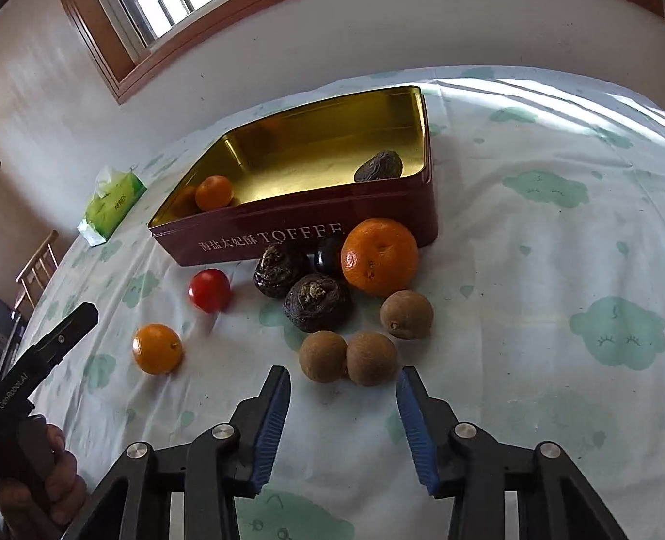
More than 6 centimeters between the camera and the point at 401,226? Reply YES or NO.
YES.
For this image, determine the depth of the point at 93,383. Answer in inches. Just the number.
8.0
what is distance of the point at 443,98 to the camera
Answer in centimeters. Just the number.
32.2
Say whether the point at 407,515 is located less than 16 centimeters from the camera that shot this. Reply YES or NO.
YES.
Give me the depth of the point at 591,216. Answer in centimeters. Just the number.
14.8
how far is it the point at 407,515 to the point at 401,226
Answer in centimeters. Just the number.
13.9
